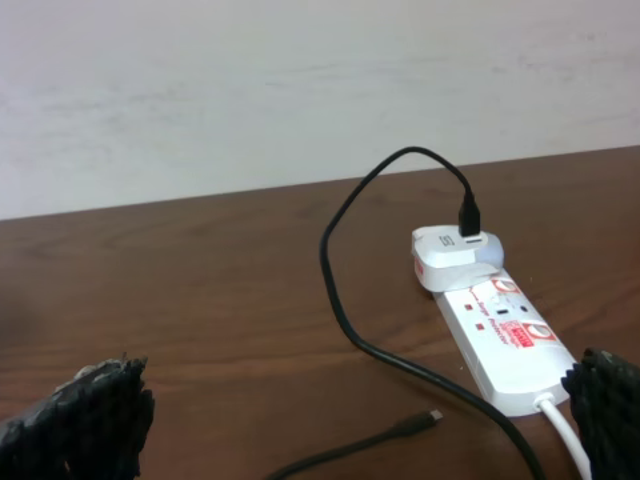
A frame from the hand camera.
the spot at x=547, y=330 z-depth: 0.295 m
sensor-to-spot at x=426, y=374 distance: 0.295 m
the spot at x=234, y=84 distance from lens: 0.553 m
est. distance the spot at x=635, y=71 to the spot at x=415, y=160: 0.333 m
